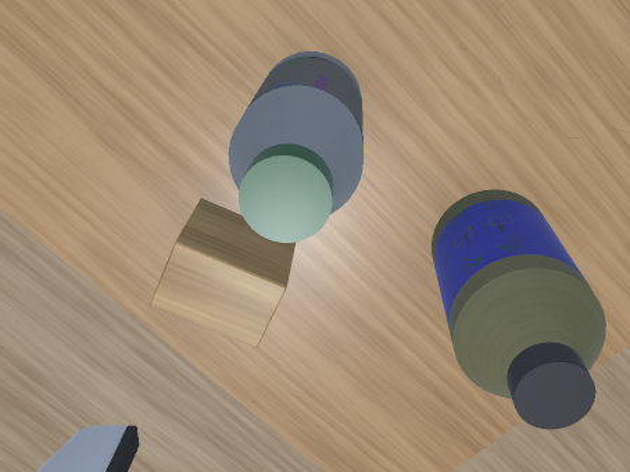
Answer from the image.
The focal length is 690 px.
Measured from the camera, the bottle at <299, 147> is 8.8 inches away.
In the comparison between pixel <394, 382> and the block at <224, 275>, the closer to the camera is the block at <224, 275>.
Pixel <440, 147> sits 13.8 inches from the camera.
